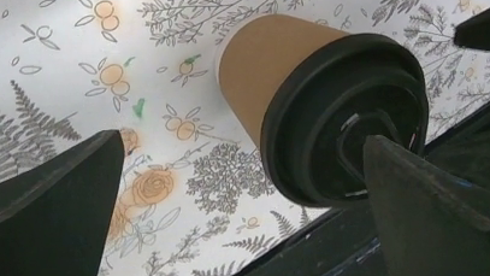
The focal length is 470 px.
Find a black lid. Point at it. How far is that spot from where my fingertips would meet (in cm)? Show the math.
Where the fingertips would meet: at (241, 144), depth ~ 14.9 cm
Black lid: at (358, 88), depth ~ 19.5 cm
Ahead = object depth - fingertip depth = 19.5 - 14.9 = 4.6 cm
Right of the fingertips ~ 4.8 cm
Down from the fingertips ~ -1.8 cm
Total distance = sqrt(ahead**2 + right**2 + down**2) = sqrt(4.6**2 + 4.8**2 + (-1.8)**2) = 6.9 cm
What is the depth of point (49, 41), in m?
0.238
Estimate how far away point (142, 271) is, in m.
0.325
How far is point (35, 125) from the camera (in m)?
0.251
